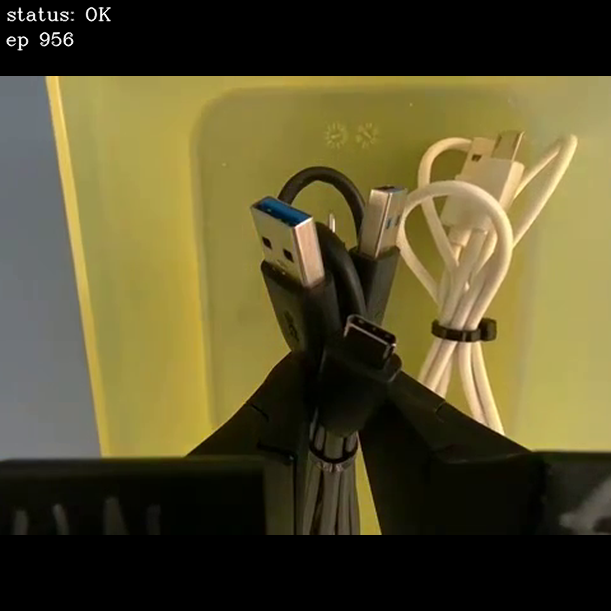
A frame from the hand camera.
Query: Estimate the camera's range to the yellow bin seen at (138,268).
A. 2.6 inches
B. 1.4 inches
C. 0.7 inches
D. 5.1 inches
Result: D
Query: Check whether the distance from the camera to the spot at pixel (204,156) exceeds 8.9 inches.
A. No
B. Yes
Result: A
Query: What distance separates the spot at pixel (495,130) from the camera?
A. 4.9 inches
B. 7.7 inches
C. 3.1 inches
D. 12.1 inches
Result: A
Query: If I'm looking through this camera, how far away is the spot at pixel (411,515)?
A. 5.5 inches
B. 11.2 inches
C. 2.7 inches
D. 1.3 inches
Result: C
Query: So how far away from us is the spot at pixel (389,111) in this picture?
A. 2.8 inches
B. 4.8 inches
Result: B
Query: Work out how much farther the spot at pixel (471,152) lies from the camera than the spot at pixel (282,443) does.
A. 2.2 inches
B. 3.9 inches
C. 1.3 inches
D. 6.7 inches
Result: A
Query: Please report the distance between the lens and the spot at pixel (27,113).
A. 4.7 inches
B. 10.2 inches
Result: A
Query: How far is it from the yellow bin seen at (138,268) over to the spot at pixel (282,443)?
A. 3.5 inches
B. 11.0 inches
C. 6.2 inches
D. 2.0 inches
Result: A
